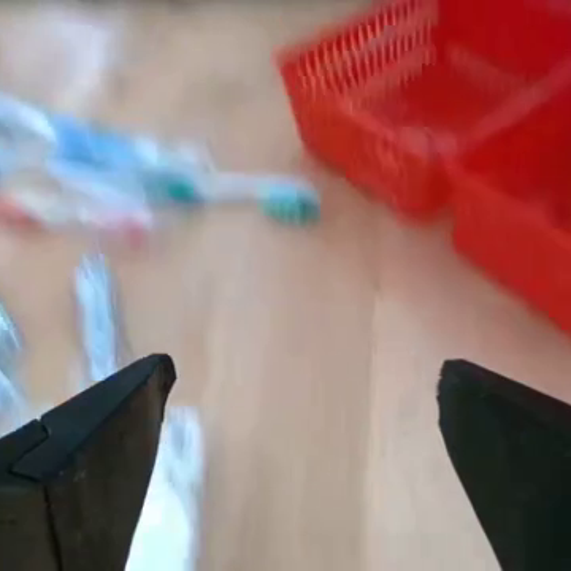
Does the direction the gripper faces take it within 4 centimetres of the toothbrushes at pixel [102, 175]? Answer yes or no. no
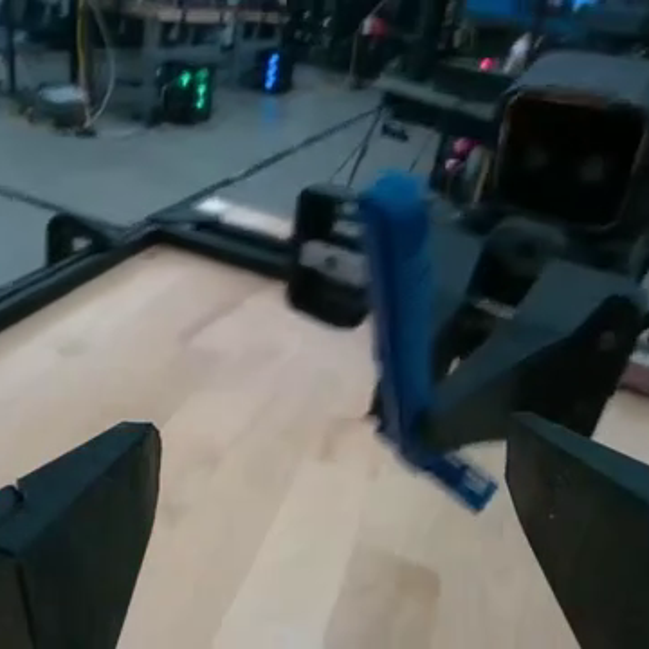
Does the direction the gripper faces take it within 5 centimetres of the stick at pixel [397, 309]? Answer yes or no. yes
